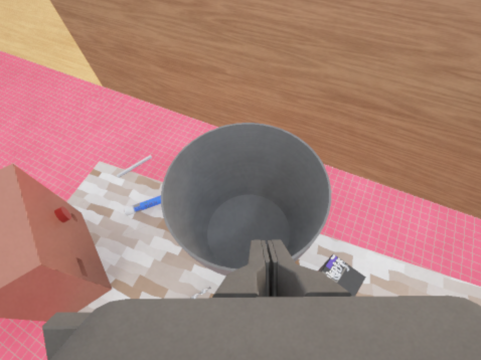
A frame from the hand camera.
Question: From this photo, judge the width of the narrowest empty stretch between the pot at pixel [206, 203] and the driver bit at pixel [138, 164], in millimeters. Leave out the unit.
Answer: 134

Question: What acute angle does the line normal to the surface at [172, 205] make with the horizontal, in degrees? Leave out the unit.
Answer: 5

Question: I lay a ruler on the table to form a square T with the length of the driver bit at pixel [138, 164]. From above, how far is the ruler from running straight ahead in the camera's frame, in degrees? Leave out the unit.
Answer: 38

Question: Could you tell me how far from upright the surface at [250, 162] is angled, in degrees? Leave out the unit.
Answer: 11

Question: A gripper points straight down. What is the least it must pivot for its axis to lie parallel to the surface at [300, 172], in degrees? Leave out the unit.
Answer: 7

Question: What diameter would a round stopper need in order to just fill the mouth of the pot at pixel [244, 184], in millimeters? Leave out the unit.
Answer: 148

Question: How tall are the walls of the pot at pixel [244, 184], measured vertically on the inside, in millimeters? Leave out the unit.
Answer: 116

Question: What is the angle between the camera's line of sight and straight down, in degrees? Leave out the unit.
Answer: 32

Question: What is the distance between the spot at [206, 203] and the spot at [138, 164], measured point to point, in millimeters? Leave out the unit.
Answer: 143

